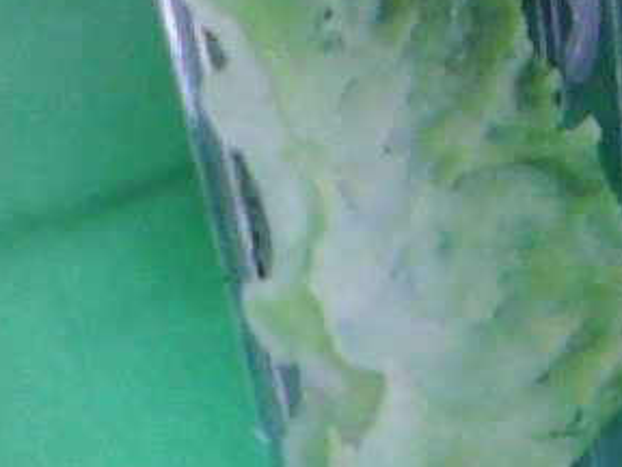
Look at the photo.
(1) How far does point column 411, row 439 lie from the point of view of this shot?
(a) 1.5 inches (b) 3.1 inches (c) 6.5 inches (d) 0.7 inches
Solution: c
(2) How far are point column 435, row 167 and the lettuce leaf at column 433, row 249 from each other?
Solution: 0.5 inches
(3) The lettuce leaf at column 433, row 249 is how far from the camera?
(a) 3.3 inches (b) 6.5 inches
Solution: b
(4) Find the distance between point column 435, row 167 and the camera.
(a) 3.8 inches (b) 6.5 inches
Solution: b
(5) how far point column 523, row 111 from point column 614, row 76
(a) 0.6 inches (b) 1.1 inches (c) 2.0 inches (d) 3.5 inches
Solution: a
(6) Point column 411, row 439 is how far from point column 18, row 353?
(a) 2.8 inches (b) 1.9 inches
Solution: a
